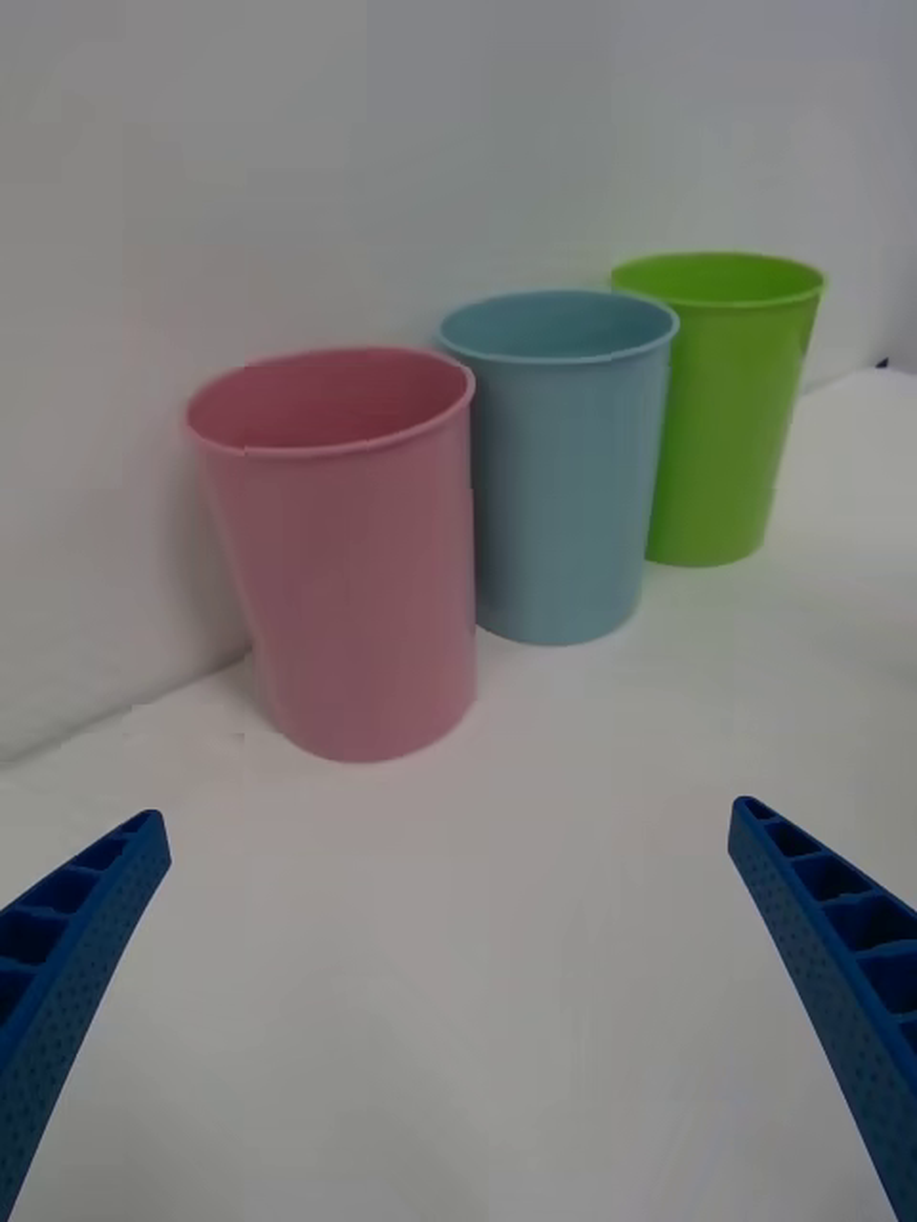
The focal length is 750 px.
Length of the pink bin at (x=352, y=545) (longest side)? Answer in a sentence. It comes to about 0.265 metres.
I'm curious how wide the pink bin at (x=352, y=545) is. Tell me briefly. Just about 0.145 metres.
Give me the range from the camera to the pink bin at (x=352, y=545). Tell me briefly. Approximately 0.394 metres.
